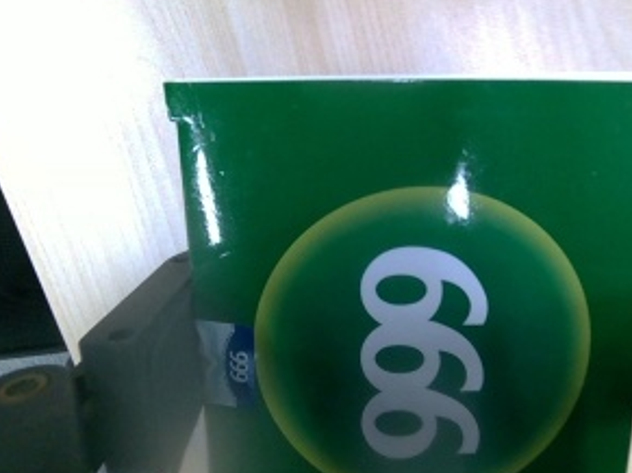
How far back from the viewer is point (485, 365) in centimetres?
7.5

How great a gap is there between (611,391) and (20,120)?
0.682 feet

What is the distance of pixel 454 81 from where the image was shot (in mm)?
67

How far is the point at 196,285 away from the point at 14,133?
0.150 meters

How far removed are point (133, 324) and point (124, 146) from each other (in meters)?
0.128

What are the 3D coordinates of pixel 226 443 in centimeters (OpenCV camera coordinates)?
(-1.6, 3.8, 8.7)

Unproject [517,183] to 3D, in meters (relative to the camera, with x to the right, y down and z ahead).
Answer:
(0.031, -0.008, 0.069)

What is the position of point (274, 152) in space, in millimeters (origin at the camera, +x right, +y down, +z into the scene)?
(-6, -13, 75)

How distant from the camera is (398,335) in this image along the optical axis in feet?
0.251

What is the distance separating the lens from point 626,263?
0.070m

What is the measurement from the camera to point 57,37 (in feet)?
0.585

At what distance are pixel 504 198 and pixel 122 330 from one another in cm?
6.0

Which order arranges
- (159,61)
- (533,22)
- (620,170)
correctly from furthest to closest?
1. (159,61)
2. (533,22)
3. (620,170)

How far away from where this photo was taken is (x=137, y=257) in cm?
19.3

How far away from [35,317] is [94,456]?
0.360 metres

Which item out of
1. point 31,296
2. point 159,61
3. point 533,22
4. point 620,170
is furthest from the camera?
point 31,296

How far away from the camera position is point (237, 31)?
0.166m

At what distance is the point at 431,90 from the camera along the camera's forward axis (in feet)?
0.224

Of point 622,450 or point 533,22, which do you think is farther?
point 533,22

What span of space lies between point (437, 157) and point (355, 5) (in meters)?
0.109

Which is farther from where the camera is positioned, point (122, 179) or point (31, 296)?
point (31, 296)

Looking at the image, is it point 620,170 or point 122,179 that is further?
point 122,179

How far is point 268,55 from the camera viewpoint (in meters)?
0.166
